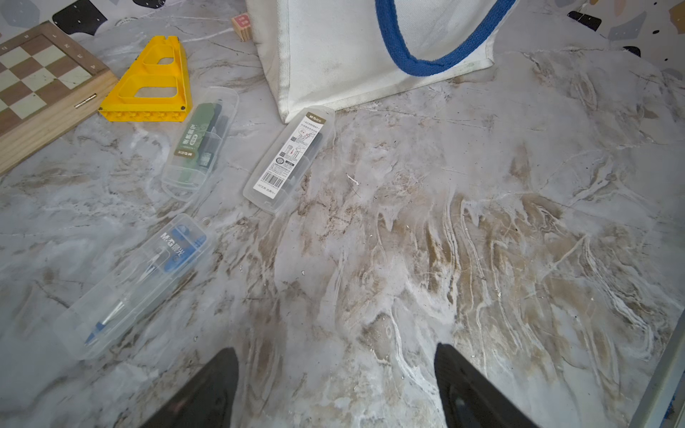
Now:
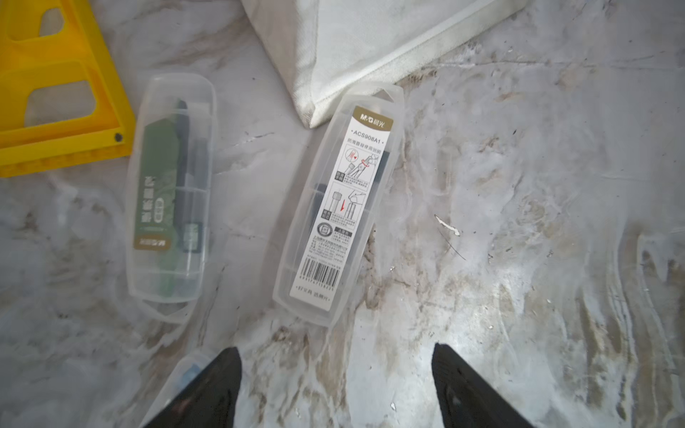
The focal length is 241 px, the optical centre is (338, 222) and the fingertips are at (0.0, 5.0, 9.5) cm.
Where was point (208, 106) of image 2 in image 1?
[233, 104]
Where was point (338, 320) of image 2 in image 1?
[279, 216]
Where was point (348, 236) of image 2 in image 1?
[291, 165]
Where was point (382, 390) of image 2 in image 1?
[297, 262]
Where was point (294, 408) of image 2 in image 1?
[239, 265]
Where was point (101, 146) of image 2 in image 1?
[172, 110]
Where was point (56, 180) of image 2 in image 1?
[138, 127]
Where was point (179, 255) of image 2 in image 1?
[196, 166]
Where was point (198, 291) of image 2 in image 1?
[200, 186]
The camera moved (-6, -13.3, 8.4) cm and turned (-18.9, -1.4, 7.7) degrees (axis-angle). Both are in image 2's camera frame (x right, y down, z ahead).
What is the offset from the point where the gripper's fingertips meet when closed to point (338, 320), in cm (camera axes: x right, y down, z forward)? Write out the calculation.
In image 1: (279, 216)
Lens distortion: small
Corrected for the turn = (279, 216) rotated by (18.9, 1.4, -7.7) degrees = (276, 142)
Shift in y = 142 - 320 = -178 px
Pixels from centre = 142 - 222 = -80 px
Depth = (focal length * move down - pixels from centre * move ahead) / shift = (241 * (-13.3) - (-80) * 8.4) / (-178) = (-3205.3 - (-672)) / (-178) = -2533.3 / (-178) = 14.2 cm
Right of the camera: about 0.0 cm
Down from the camera: about 5.4 cm
From the fingertips = (right, down, depth) - fingertips = (0.0, 5.4, 14.2) - (0.0, 5.0, 9.5) = (0.0, 0.4, 4.7) cm
Would closing now pinch that exact spot? no
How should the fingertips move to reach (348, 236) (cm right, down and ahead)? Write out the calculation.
In image 1: (291, 165)
Lens distortion: small
Corrected for the turn = (291, 165) rotated by (18.9, 1.4, -7.7) degrees = (277, 79)
Shift in y = 79 - 236 = -157 px
Pixels from centre = 79 - 222 = -143 px
Depth = (focal length * move down - pixels from centre * move ahead) / shift = (241 * (-13.3) - (-143) * 8.4) / (-157) = (-3205.3 - (-1201.2)) / (-157) = -2004.1 / (-157) = 12.8 cm
Right of the camera = (x - centre x) * depth / focal length = (348 - 338) * 12.8 / 241 = 0.5 cm
Down from the camera = (y - centre y) * depth / focal length = (236 - 222) * 12.8 / 241 = 0.7 cm
From the fingertips = (right, down, depth) - fingertips = (0.5, 0.7, 12.8) - (0.0, 5.0, 9.5) = (0.5, -4.3, 3.3) cm
Would closing now pinch that exact spot? no
